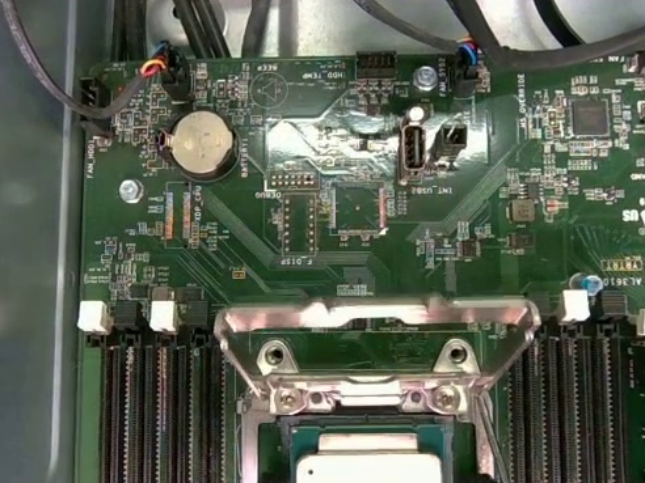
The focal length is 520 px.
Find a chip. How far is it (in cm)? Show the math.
Pixel: (590, 114)
Edges: (572, 118), (609, 116)
Span in the image = √((609 - 572)² + (118 - 116)²) = 37 px
Physical span ≈ 1.2 cm
Distance = focal length · physical span / span in the image = 520 · 1.2 / 37 = 16.9 cm
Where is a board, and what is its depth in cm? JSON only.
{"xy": [566, 183], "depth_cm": 16.3}
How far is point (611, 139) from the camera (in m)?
0.163
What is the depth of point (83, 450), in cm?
15.8
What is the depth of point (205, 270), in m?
0.164
